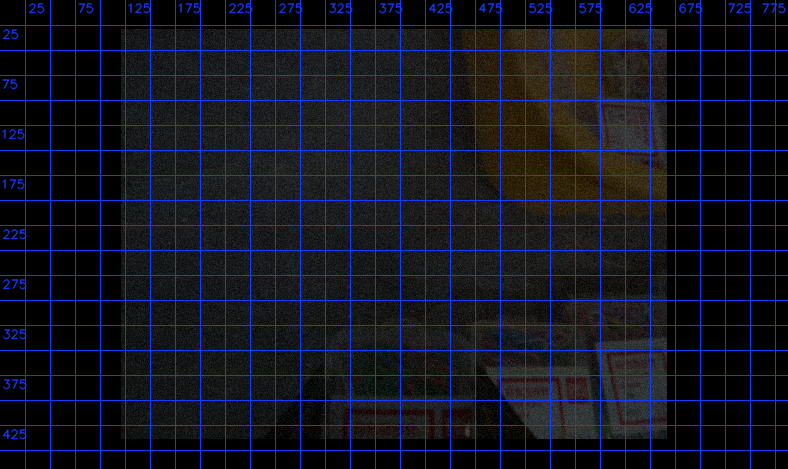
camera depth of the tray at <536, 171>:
9.5 cm
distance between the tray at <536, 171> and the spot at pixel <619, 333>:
8.6 cm
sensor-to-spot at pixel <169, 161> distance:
13.6 cm
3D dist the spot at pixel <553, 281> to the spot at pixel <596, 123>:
8.5 cm
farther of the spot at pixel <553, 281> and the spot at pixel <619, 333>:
the spot at pixel <553, 281>
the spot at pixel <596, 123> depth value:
12.1 cm
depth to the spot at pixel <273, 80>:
15.0 cm
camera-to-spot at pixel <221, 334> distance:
12.0 cm
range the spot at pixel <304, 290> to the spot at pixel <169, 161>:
10.6 cm
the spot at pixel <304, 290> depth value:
12.6 cm
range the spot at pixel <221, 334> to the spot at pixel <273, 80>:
14.4 cm
